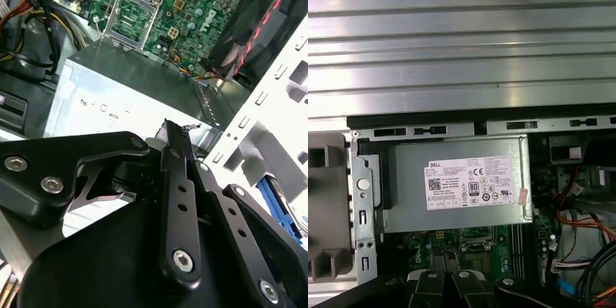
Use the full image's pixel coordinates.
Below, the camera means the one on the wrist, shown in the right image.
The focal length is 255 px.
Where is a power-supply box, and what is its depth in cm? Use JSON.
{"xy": [458, 186], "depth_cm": 22.1}
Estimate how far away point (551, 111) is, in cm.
21.4
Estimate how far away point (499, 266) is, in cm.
36.0
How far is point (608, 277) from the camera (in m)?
0.375
